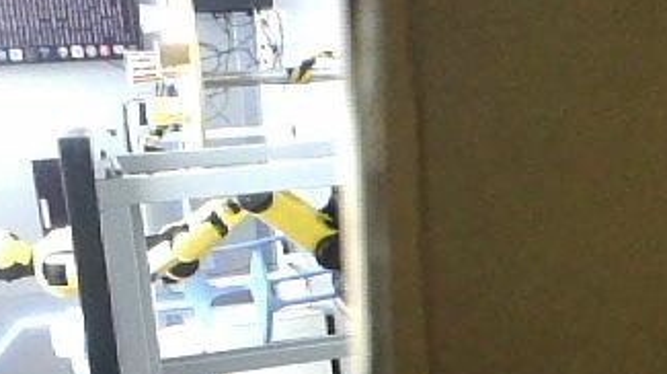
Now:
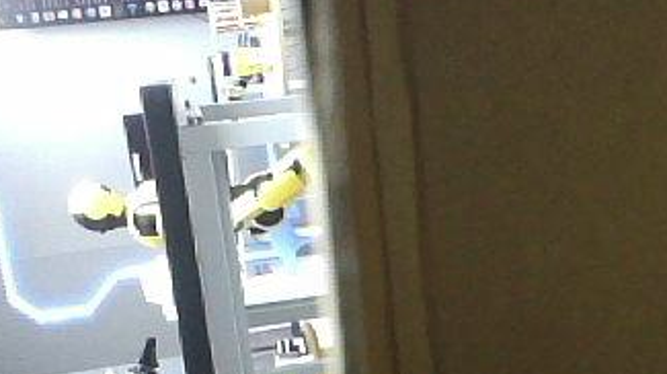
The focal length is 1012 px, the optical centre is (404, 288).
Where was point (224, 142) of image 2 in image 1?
[140, 196]
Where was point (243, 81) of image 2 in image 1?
[159, 130]
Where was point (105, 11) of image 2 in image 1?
[16, 54]
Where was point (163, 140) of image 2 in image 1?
[79, 191]
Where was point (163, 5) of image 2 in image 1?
[76, 50]
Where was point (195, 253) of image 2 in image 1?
[111, 303]
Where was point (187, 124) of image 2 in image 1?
[105, 176]
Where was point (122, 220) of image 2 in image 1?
[29, 269]
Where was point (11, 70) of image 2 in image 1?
out of view
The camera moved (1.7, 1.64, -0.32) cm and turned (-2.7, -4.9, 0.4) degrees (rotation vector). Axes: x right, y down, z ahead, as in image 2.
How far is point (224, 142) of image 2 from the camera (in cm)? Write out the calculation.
Match in image 1: (140, 196)
Lens distortion: small
With the camera's turn undone = (140, 196) rotated by (2.7, 4.9, -0.4) degrees = (229, 151)
Parallax in y = 151 - 142 = 9 px, too small to triangulate
Depth by eye ~ 197.4 cm
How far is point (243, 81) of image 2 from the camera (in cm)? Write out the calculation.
Match in image 1: (159, 130)
Lens distortion: small
With the camera's turn undone = (159, 130) rotated by (2.7, 4.9, -0.4) degrees = (246, 85)
Parallax in y = 85 - 81 = 4 px, too small to triangulate
Depth by eye ~ 361.7 cm
